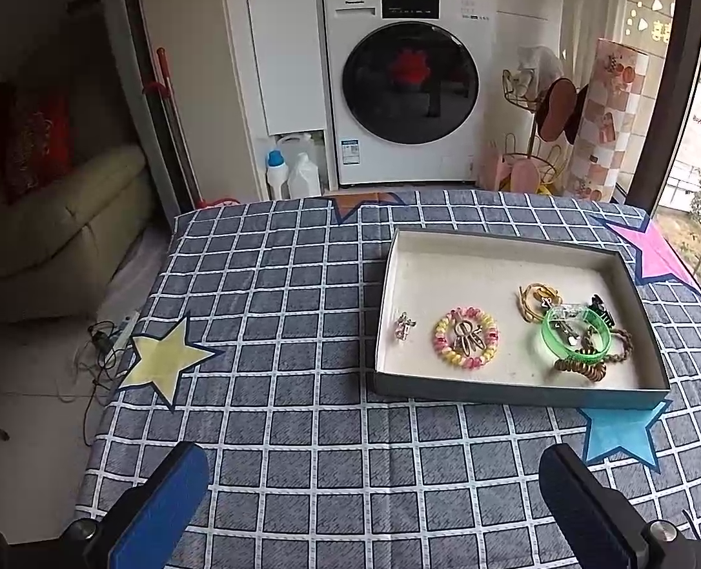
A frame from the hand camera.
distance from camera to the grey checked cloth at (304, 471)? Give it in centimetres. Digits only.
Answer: 30.1
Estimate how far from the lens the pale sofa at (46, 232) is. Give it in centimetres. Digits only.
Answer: 88.3
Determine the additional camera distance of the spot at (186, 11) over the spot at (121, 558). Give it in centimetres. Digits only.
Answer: 82.6
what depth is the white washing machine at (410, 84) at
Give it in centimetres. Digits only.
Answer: 131.7
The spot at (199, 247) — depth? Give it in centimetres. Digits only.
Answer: 53.8
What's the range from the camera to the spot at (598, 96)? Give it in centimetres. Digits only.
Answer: 90.0
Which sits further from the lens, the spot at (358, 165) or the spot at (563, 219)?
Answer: spot at (358, 165)
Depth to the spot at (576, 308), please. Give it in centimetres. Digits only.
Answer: 37.4
